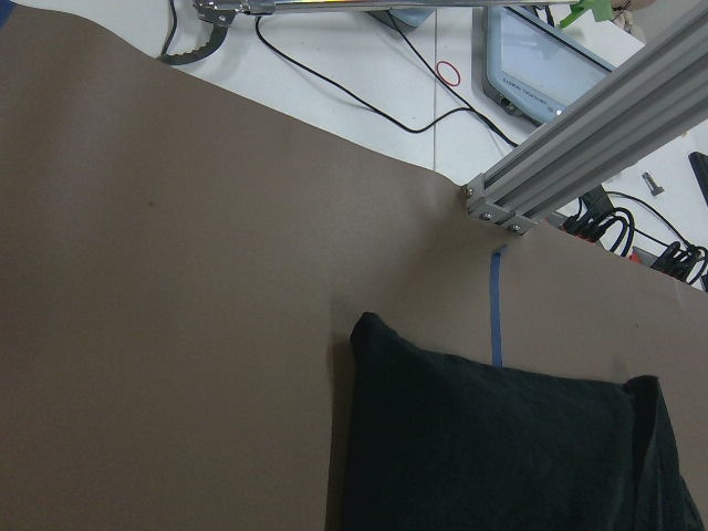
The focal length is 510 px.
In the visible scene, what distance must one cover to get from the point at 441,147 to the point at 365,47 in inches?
6.34

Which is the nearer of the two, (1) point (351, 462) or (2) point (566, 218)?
(1) point (351, 462)

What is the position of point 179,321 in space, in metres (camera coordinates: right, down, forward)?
(-0.104, 0.032, 0.308)

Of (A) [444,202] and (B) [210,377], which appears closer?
(B) [210,377]

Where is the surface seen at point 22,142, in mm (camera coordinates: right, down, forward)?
(-198, -75, 305)

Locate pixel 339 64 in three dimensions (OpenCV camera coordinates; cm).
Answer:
(-1.9, -24.5, 61.8)

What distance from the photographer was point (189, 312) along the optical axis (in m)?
0.312

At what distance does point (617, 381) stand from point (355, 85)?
0.429 meters

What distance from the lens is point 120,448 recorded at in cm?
26.7

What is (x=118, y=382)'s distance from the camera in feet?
0.917

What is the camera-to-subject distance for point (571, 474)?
0.399 meters

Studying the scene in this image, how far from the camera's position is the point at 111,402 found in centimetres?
27.4

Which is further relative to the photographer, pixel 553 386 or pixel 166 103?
pixel 553 386

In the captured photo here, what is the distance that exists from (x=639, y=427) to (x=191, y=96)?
460 millimetres

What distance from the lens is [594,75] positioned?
33.83 inches

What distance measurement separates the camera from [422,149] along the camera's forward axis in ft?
2.069

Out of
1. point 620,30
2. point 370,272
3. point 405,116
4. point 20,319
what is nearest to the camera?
point 20,319

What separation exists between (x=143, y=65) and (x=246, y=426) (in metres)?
0.260

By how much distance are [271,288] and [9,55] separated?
0.720ft

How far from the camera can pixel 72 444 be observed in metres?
0.258

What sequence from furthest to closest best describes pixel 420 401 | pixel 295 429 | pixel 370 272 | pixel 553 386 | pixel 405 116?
pixel 405 116
pixel 553 386
pixel 370 272
pixel 420 401
pixel 295 429

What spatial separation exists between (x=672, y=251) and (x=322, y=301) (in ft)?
1.731

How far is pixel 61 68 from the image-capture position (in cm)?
33.4
